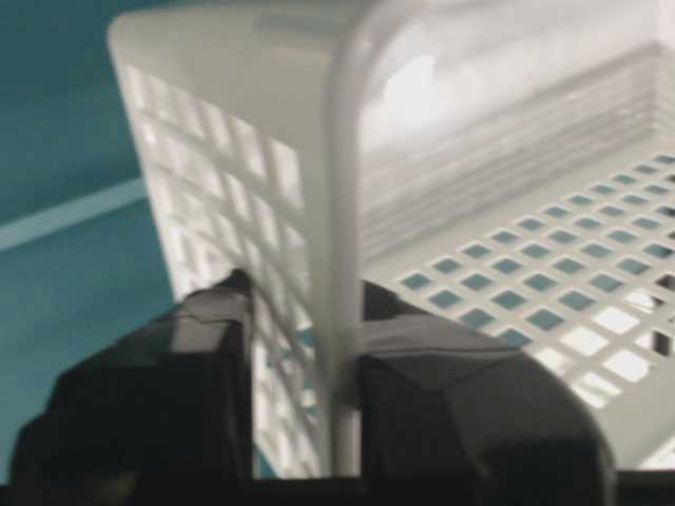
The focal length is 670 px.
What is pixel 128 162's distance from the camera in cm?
38.8

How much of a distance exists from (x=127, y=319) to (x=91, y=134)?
0.386 feet

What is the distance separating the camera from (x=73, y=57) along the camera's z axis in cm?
35.1

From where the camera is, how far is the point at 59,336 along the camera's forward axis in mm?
396

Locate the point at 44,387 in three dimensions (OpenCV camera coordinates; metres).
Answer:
(-0.167, 0.083, 0.399)

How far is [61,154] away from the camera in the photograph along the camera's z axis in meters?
0.364

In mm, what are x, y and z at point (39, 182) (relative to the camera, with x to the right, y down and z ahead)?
(-155, -36, 363)

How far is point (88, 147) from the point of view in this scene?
0.371 meters

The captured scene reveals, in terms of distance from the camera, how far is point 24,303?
0.379 meters

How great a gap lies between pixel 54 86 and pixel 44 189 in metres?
0.055

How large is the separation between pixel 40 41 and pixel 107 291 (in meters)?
0.147

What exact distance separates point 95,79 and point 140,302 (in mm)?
138

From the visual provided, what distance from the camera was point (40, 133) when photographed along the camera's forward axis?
35.4cm

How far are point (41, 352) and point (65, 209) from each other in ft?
0.286

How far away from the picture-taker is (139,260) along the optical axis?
1.345 ft

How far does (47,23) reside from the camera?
1.115ft

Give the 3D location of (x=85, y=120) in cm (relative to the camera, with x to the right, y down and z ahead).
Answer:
(-13.1, -7.0, 36.5)

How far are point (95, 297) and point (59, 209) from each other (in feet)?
0.196
